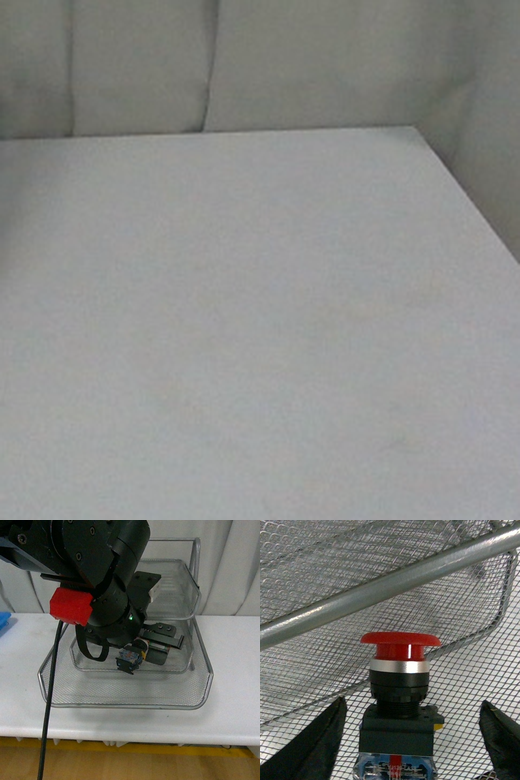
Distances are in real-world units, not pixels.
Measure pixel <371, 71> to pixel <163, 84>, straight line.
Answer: 17.8 centimetres
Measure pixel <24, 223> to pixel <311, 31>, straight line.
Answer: 28.8 centimetres
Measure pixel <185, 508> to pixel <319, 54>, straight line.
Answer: 43.8 centimetres
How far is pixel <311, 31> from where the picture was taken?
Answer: 71.6 centimetres
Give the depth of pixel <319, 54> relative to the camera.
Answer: 73.3 centimetres
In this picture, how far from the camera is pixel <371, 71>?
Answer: 75.2 centimetres
